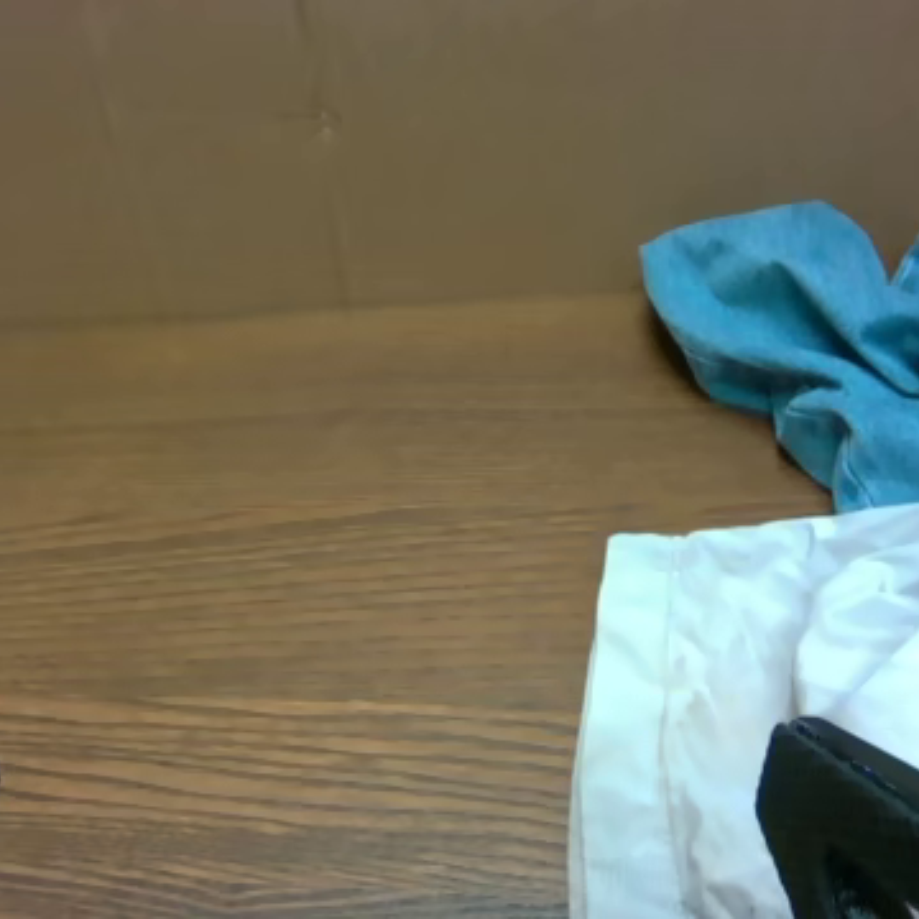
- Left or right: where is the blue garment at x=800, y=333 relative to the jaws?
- Right
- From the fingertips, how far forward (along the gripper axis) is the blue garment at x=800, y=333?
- About 356 mm
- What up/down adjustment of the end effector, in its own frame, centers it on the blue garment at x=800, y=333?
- 51 mm down
